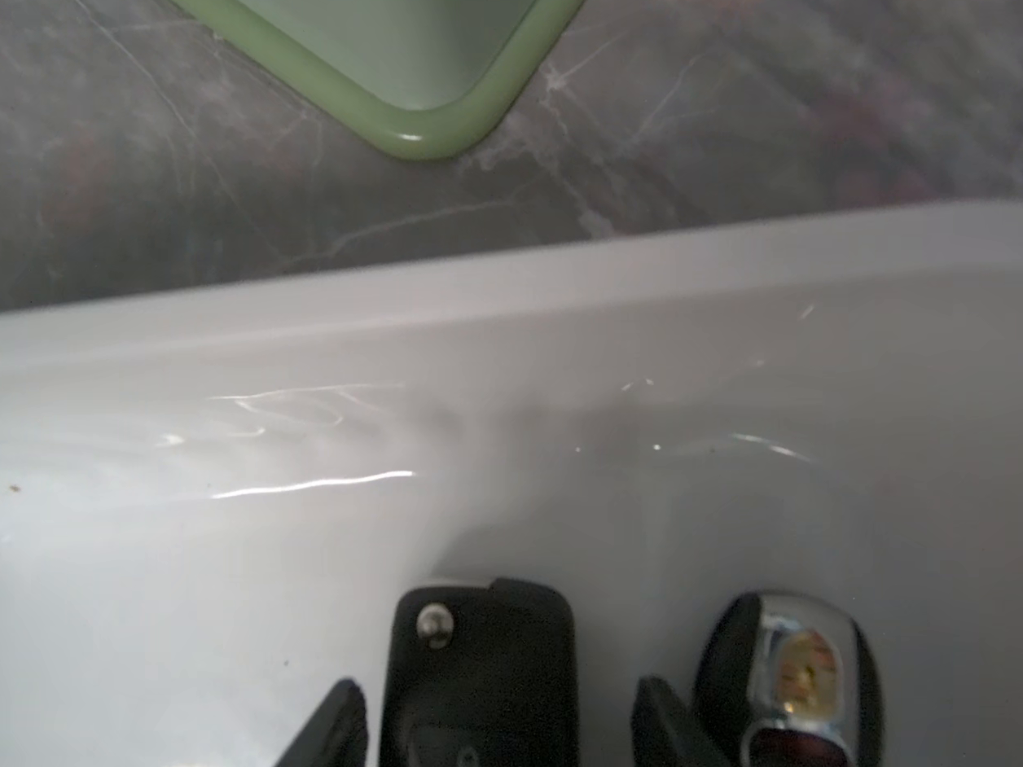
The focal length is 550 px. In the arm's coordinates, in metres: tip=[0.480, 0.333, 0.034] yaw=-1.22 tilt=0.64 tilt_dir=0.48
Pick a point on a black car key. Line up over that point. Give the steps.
Black car key: pixel (479, 734)
Where the gripper would land: (483, 711)
Error right in the picture ≈ 0.001 m
Error up in the picture ≈ -0.001 m
Picture right, in the arm's axes = (cos(yaw), sin(yaw)) = (cos(-1.22), sin(-1.22)) = (0.344, -0.939)
Picture up, in the arm's axes = (-sin(yaw), cos(yaw)) = (0.939, 0.344)
Move = error right * picture right + error up * picture up = 0.001 * (0.344, -0.939) + (-0.001) * (0.939, 0.344) = (-0.001, -0.001) m
Goal = tip + move = (0.480, 0.333) + (-0.001, -0.001) = (0.479, 0.332) m
Distance to move = sqrt((-0.001)^2 + (-0.001)^2) = 0.001 m
Lined up already (within 0.02 m)? 0.001 < 0.02, so yes
